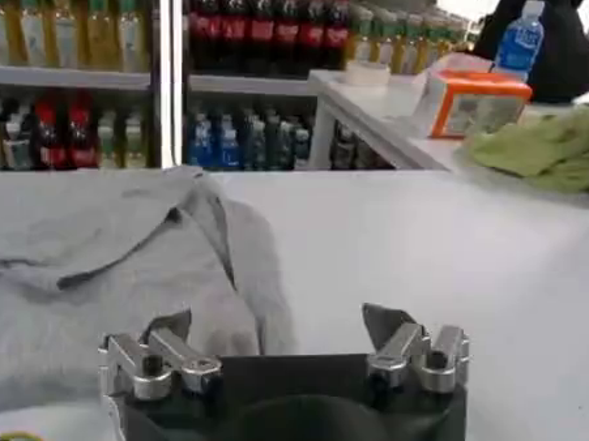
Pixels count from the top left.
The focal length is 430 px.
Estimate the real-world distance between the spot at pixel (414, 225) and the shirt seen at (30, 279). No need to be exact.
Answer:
Roughly 0.33 meters.
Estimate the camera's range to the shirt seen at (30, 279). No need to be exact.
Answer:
Roughly 0.27 meters.
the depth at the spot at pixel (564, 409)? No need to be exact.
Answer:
Roughly 0.25 meters.
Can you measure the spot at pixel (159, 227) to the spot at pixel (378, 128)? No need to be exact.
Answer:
Roughly 0.49 meters.
